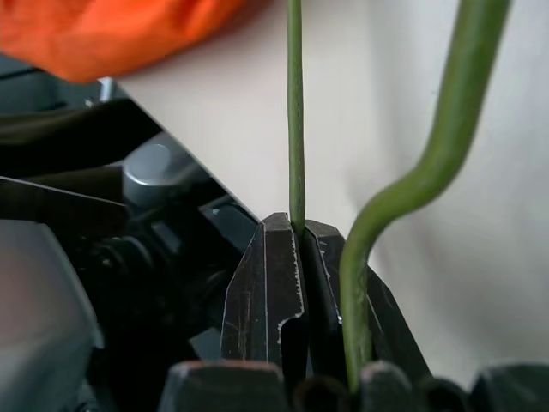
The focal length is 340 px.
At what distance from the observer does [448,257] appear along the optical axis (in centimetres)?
11.2

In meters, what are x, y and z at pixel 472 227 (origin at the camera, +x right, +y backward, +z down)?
(0.064, -0.107, 0.007)

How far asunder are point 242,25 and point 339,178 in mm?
81

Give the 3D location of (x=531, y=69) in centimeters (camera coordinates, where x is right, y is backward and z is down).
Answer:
(7.2, -9.3, -3.7)

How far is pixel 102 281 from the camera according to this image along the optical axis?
282mm

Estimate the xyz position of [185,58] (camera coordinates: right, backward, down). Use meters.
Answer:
(-0.044, -0.174, -0.075)

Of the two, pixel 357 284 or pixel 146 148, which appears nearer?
pixel 357 284

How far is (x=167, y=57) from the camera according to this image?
0.182m

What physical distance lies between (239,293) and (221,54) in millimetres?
130

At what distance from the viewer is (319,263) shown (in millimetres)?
67

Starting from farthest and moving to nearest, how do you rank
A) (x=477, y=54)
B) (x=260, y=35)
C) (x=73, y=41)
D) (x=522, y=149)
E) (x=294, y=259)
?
(x=73, y=41), (x=260, y=35), (x=522, y=149), (x=294, y=259), (x=477, y=54)

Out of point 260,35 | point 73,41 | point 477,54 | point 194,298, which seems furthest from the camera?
point 194,298

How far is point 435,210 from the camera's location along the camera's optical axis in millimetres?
113

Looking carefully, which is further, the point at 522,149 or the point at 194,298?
the point at 194,298

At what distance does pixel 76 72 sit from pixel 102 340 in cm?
19.6

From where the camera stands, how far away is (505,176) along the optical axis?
0.328ft

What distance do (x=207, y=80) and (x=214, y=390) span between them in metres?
0.152

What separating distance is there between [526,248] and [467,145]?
69 millimetres

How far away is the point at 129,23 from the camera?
17.1cm

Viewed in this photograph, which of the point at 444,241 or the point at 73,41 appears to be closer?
the point at 444,241

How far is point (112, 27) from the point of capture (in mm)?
178

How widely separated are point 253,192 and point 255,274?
98 mm

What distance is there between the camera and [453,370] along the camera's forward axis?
0.382 feet
